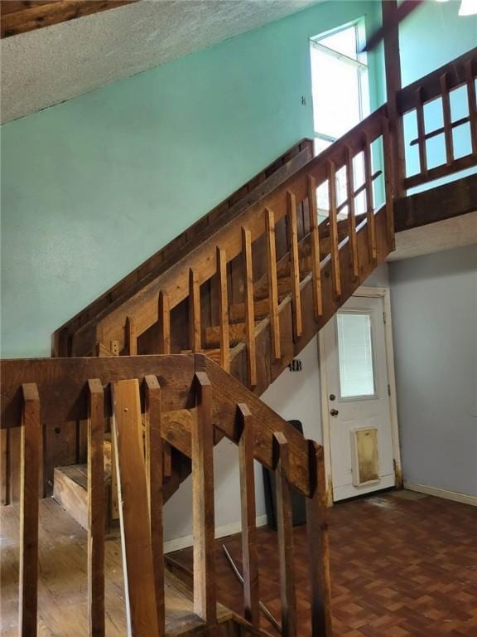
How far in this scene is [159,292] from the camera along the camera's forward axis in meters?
2.03

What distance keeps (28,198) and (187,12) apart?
144 centimetres

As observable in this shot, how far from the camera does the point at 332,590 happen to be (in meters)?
2.57

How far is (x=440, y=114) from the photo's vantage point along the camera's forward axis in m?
4.34

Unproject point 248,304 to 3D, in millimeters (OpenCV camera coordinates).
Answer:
(51, -68, 2164)

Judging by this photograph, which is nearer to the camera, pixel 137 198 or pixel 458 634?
pixel 458 634

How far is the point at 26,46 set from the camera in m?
1.93

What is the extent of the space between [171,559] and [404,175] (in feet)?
9.89

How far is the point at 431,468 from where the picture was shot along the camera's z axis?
4207 mm

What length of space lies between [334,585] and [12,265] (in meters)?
2.70

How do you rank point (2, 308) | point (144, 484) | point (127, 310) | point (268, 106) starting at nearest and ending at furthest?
point (144, 484), point (127, 310), point (2, 308), point (268, 106)

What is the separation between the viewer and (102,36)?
2232mm

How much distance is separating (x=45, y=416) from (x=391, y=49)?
11.3 feet

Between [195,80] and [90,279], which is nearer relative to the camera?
[90,279]

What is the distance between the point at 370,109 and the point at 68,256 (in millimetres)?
3769

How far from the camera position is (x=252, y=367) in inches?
86.0

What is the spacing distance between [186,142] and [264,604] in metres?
3.11

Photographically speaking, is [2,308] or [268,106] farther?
[268,106]

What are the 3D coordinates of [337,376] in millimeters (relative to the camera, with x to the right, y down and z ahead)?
(953, 554, 4195)

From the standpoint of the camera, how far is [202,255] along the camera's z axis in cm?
211

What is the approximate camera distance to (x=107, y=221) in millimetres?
2930

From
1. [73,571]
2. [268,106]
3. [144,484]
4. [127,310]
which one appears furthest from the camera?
[268,106]

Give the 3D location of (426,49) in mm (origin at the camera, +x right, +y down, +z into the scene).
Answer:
(1951, -2795, 4531)
